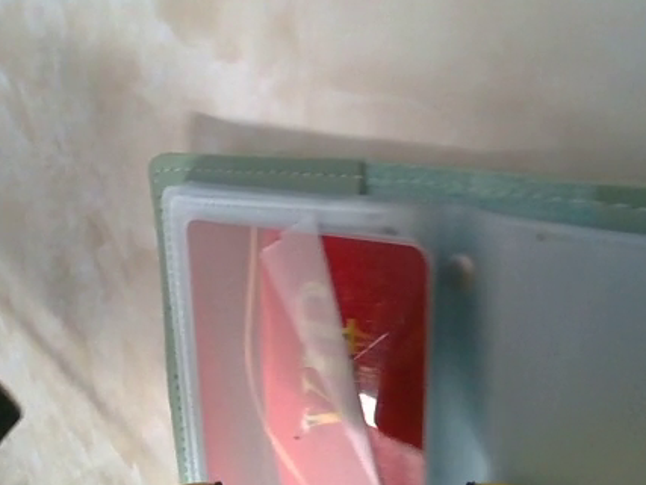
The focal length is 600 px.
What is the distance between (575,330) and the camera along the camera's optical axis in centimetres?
8.2

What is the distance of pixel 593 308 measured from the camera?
81 millimetres

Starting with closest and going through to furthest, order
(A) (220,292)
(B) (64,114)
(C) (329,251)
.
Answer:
(C) (329,251), (A) (220,292), (B) (64,114)

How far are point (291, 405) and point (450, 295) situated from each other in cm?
3.9

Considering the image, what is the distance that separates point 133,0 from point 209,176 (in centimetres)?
5.1

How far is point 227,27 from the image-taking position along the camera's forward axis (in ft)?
0.43

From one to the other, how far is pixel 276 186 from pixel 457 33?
0.168 feet

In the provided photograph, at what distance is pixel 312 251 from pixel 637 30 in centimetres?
5.6

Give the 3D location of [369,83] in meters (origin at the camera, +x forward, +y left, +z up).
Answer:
(0.106, -0.008, 0.028)

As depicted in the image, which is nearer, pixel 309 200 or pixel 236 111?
pixel 309 200

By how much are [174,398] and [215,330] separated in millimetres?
66

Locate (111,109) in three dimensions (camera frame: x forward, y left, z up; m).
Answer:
(0.174, 0.060, 0.038)

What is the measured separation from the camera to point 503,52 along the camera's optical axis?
3.45 inches

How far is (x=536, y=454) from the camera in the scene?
0.09 metres

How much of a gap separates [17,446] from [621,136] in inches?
13.26

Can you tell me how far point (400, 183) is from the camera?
105 millimetres

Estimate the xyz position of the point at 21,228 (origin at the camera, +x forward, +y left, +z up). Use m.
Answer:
(0.246, 0.122, 0.005)

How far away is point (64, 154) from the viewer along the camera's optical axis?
203mm

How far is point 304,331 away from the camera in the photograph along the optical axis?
0.344 ft

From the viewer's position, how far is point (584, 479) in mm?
83

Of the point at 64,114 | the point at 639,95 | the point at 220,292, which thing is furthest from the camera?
the point at 64,114

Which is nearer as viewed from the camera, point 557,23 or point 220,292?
point 557,23

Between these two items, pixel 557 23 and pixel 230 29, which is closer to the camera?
pixel 557 23
